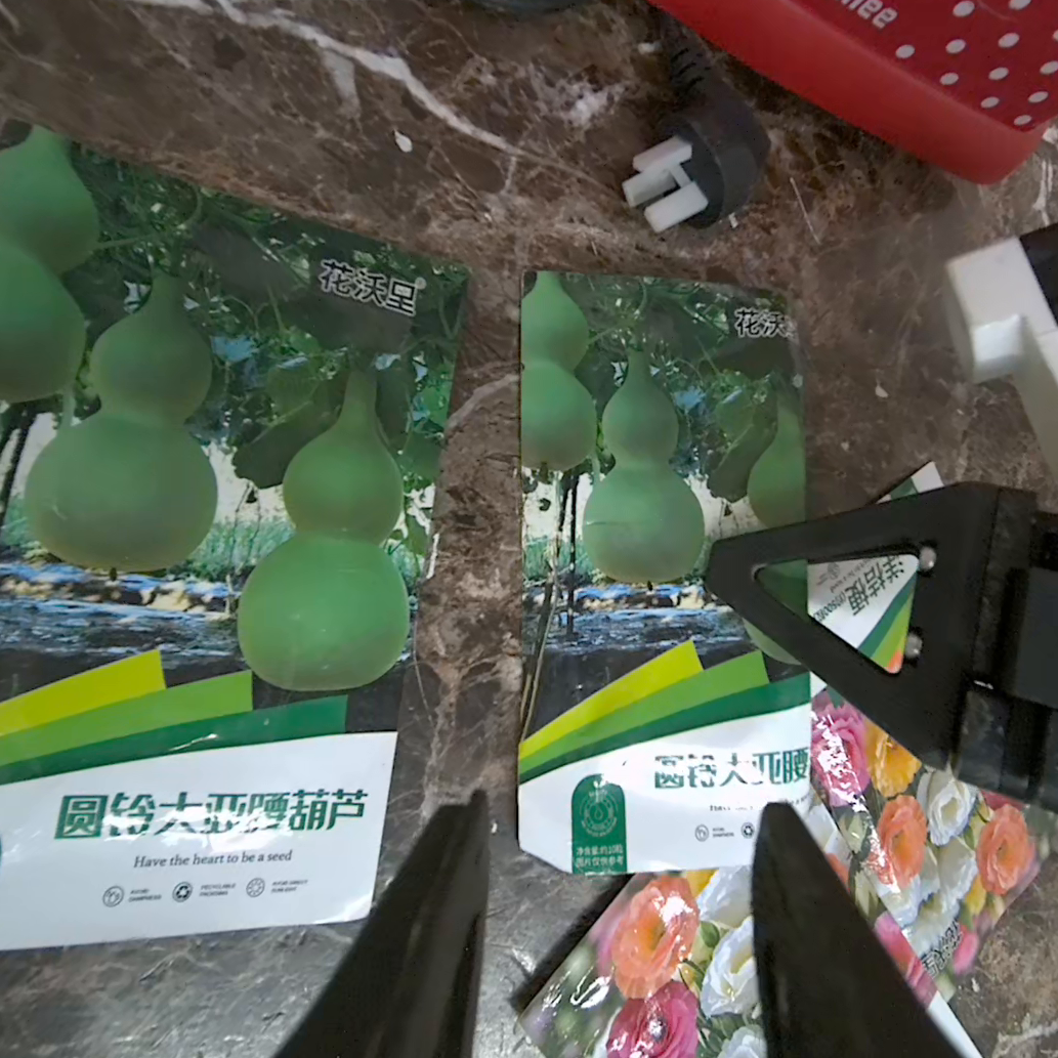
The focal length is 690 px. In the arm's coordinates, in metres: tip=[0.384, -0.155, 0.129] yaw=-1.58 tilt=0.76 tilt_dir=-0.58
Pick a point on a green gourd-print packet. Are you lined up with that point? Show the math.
Green gourd-print packet: pixel (112, 750)
Going straight down, the gripper lands at: (429, 699)
Gap right in the image ~ -0.074 m
Gap up in the image ~ -0.005 m
Image right, in the arm's axes = (cos(yaw), sin(yaw)) = (cos(-1.58), sin(-1.58)) = (-0.009, -1.000)
Image up, in the arm's axes = (-sin(yaw), cos(yaw)) = (1.000, -0.009)
Move = gap right * image right + gap up * image up = -0.074 * (-0.009, -1.000) + (-0.005) * (1.000, -0.009) = (-0.004, 0.074) m
Target = tip + move = (0.384, -0.155) + (-0.004, 0.074) = (0.380, -0.081) m
Distance to move = sqrt((-0.004)**2 + 0.074**2) = 0.074 m
Lined up (within 0.02 m)? 0.074 >= 0.02, so no
